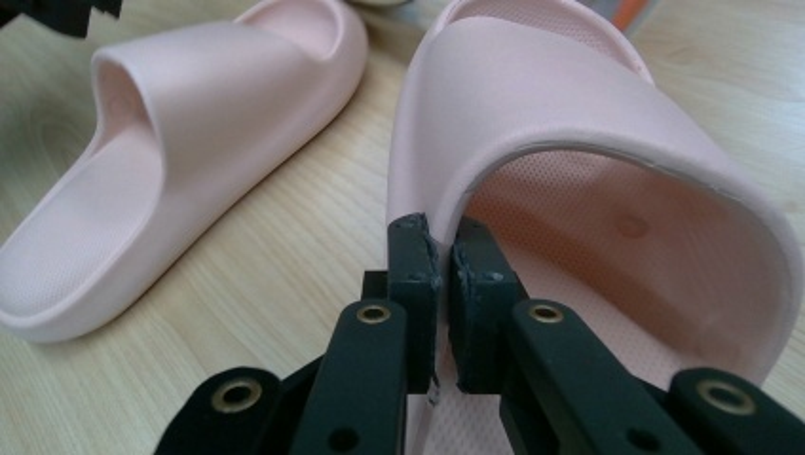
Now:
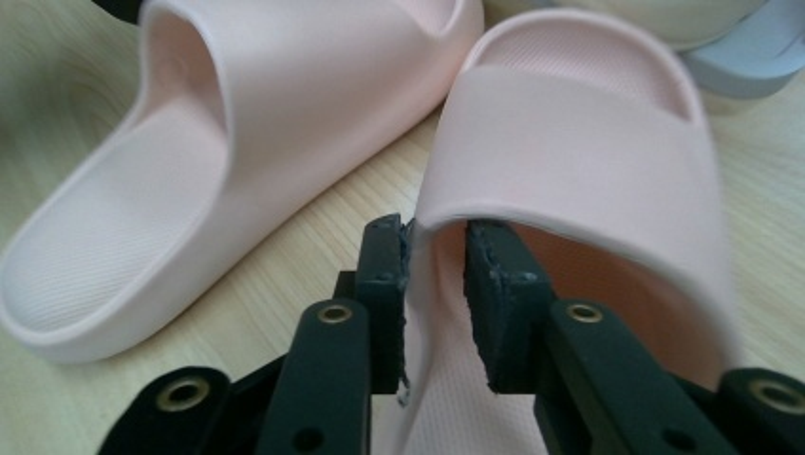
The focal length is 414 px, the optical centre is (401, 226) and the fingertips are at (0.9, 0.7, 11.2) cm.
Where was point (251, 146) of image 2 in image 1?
[182, 157]
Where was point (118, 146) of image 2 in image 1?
[82, 170]
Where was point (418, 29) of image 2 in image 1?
[305, 56]
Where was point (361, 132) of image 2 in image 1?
[272, 139]
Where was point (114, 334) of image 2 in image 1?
[84, 315]
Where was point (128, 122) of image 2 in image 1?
[88, 150]
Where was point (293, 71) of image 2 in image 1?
[205, 97]
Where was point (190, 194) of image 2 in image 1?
[141, 201]
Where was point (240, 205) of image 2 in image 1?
[178, 204]
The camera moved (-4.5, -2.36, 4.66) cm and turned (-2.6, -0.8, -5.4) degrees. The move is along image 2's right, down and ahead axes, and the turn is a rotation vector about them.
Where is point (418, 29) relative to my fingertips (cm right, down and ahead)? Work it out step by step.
Match in image 1: (305, 56)
Lens distortion: small
With the camera's turn undone = (305, 56) rotated by (2.6, 0.8, 5.4) degrees = (327, 26)
Parallax in x = 327 − 418 = -91 px
Pixels from centre = 327 − 401 = -74 px
Depth = (focal length × move right − pixels from centre × move ahead) ÷ parallax = (414 × (-4.5) − (-74) × 4.66) ÷ (-91) = (-1863 − (-344.84)) ÷ (-91) = -1518.16 ÷ (-91) = 16.7 cm
Right of the camera = (x − centre x) × depth ÷ focal length = (418 − 401) × 16.7 ÷ 414 = 0.7 cm
Down from the camera = (y − centre y) × depth ÷ focal length = (29 − 226) × 16.7 ÷ 414 = -7.9 cm
Offset = (right, down, depth) − fingertips = (0.7, -7.9, 16.7) − (0.9, 0.7, 11.2) = (-0.2, -8.6, 5.5) cm
Between the fingers? no
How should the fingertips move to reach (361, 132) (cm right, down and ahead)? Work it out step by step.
Match in image 1: (272, 139)
Lens distortion: small
With the camera's turn undone = (272, 139) rotated by (2.6, 0.8, 5.4) degrees = (287, 108)
Parallax in x = 287 − 361 = -74 px
Pixels from centre = 287 − 401 = -114 px
Depth = (focal length × move right − pixels from centre × move ahead) ÷ parallax = (414 × (-4.5) − (-114) × 4.66) ÷ (-74) = (-1863 − (-531.24)) ÷ (-74) = -1331.76 ÷ (-74) = 18.0 cm
Right of the camera = (x − centre x) × depth ÷ focal length = (361 − 401) × 18.0 ÷ 414 = -1.7 cm
Down from the camera = (y − centre y) × depth ÷ focal length = (132 − 226) × 18.0 ÷ 414 = -4.1 cm
Offset = (right, down, depth) − fingertips = (-1.7, -4.1, 18.0) − (0.9, 0.7, 11.2) = (-2.6, -4.8, 6.8) cm
Between the fingers? no
